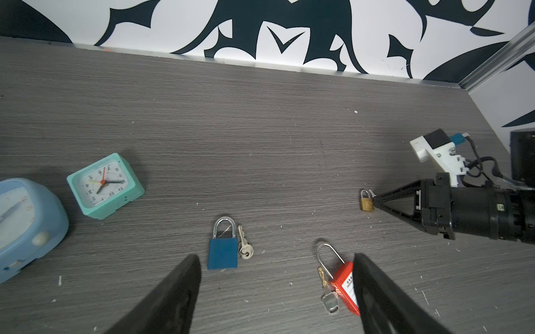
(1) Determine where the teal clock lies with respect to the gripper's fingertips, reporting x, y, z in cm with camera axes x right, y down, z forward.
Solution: (-21.9, -2.0, 14.7)
